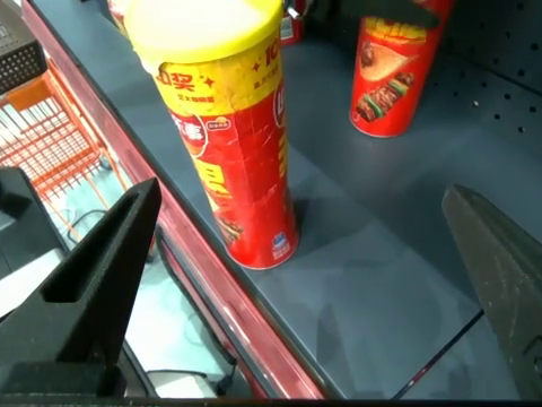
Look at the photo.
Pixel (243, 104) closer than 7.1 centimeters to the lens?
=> no
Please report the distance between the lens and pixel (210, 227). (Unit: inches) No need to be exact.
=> 14 inches
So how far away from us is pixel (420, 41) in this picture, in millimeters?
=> 297 millimeters
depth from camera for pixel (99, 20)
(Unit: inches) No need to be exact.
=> 24 inches
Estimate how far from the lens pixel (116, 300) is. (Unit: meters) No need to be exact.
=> 0.09 meters
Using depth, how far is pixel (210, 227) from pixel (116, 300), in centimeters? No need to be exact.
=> 26 centimeters
